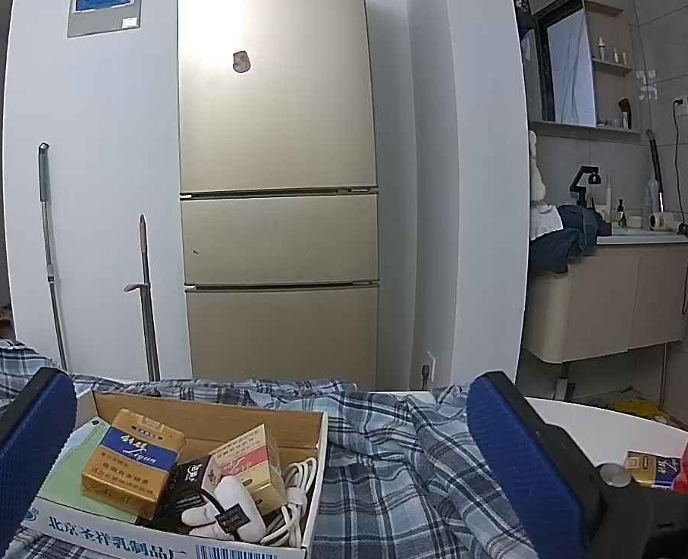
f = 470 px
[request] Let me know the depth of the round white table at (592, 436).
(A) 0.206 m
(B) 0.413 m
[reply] B
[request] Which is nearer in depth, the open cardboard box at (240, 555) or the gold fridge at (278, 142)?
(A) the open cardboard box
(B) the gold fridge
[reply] A
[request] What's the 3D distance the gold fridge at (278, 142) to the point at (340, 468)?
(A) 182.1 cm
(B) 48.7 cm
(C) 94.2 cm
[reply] C
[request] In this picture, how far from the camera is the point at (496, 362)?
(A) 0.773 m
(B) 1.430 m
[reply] B
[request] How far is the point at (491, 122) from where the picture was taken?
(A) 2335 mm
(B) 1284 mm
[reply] B
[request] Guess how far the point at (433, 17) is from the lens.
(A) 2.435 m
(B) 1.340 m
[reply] B
